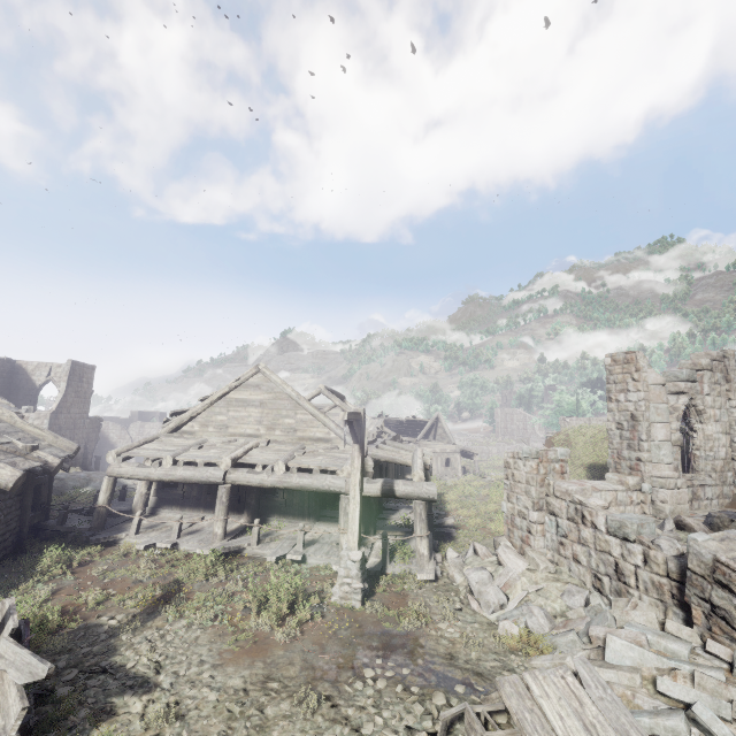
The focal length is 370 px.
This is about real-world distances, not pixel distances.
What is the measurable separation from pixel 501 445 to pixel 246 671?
192 feet

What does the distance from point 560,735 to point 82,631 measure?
29.0 feet

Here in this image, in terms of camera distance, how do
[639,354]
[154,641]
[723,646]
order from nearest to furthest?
[723,646], [154,641], [639,354]

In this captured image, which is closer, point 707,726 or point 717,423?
point 707,726

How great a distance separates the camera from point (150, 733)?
17.3 ft

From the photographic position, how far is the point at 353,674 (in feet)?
21.8

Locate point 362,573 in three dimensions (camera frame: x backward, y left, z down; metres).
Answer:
(-9.31, 0.13, 5.19)

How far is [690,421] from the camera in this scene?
1422 centimetres

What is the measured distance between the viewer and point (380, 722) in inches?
220

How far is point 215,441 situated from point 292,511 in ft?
13.9

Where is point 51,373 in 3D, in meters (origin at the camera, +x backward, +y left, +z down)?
(-30.91, 26.61, 0.43)

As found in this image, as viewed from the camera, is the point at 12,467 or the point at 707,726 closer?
the point at 707,726

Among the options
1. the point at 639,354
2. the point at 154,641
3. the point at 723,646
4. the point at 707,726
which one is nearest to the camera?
the point at 707,726

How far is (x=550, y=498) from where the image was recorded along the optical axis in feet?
33.7

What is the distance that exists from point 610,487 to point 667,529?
198 centimetres

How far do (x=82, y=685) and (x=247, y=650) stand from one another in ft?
8.58

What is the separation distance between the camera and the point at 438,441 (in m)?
40.4

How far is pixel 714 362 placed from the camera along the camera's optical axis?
1446cm

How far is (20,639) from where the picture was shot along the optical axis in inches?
246

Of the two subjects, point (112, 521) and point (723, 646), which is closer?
point (723, 646)

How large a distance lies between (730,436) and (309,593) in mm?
16601

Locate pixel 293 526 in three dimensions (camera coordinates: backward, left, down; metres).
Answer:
(-13.39, 2.70, 5.75)

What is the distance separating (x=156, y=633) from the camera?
756 cm
